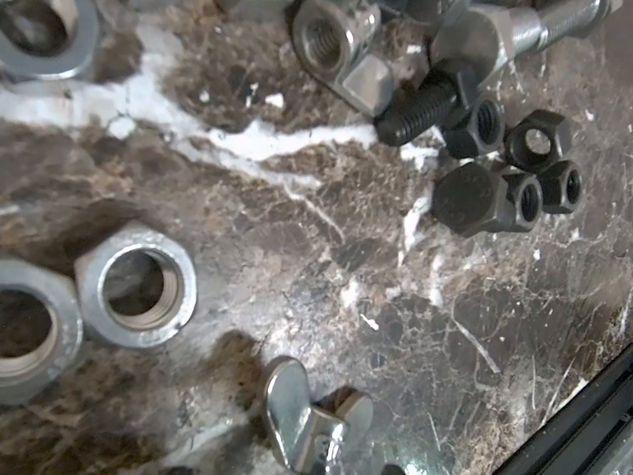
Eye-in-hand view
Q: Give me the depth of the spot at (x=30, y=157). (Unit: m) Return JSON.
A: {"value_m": 0.077}
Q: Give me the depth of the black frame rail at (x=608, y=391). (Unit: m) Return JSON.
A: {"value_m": 0.265}
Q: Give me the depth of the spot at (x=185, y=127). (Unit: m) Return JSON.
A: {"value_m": 0.097}
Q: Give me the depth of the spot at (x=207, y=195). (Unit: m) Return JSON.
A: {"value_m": 0.100}
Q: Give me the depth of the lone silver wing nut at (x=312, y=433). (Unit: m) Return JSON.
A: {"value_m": 0.103}
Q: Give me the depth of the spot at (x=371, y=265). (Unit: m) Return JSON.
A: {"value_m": 0.136}
